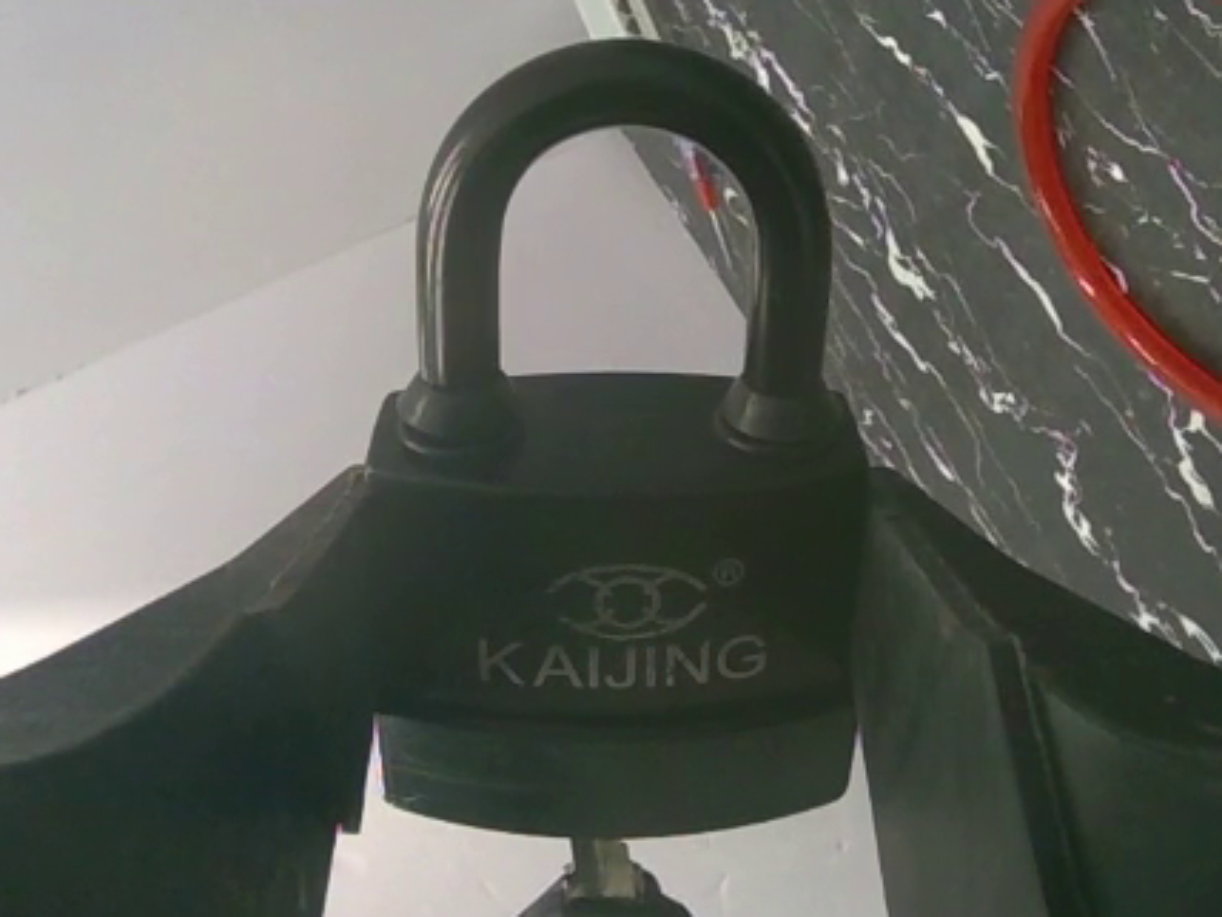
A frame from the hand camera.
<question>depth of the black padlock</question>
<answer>~12.7 centimeters.</answer>
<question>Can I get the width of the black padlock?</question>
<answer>~5.4 centimeters.</answer>
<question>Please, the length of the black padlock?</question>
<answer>~8.9 centimeters.</answer>
